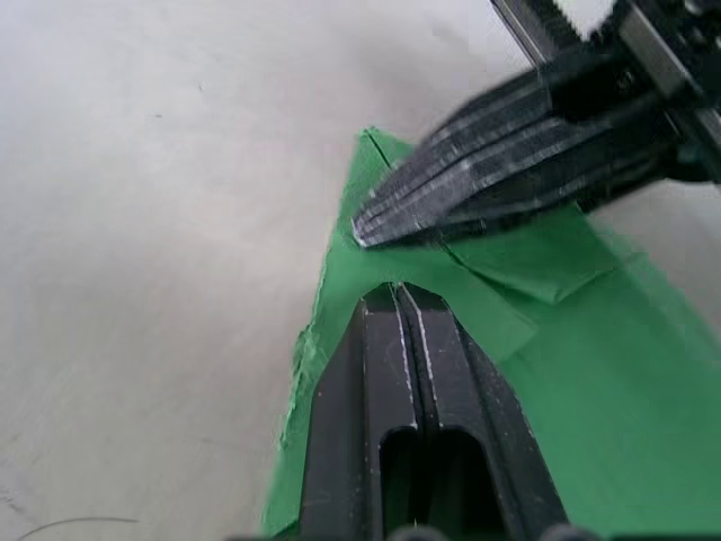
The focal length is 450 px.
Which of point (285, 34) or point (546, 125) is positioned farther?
point (285, 34)

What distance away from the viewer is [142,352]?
9.7 cm

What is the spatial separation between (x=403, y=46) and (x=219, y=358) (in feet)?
0.479

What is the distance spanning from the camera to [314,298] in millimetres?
111

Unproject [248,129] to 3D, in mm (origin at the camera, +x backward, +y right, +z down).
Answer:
(-136, -35, -43)

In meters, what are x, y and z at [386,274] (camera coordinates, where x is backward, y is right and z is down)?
(-0.112, 0.007, 0.001)

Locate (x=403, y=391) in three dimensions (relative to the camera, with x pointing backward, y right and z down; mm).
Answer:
(-61, 6, 17)

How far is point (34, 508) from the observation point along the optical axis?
0.080 meters

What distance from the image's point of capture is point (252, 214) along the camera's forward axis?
0.121 meters

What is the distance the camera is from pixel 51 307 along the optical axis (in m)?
0.096

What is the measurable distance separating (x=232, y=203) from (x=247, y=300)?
30 mm

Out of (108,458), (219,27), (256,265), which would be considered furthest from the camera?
(219,27)

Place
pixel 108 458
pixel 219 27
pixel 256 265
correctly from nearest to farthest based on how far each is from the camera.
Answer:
pixel 108 458
pixel 256 265
pixel 219 27

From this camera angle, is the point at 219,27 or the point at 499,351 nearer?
the point at 499,351

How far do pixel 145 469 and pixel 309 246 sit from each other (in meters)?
0.063

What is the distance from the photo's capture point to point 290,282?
0.369 feet

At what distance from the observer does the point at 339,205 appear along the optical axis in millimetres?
127

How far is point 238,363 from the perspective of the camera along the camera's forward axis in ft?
0.328

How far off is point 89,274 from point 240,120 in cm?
6.5

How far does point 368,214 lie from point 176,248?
4.9 centimetres

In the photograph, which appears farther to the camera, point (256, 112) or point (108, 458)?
point (256, 112)

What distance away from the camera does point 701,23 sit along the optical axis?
0.302ft

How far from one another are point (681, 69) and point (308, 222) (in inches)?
3.64
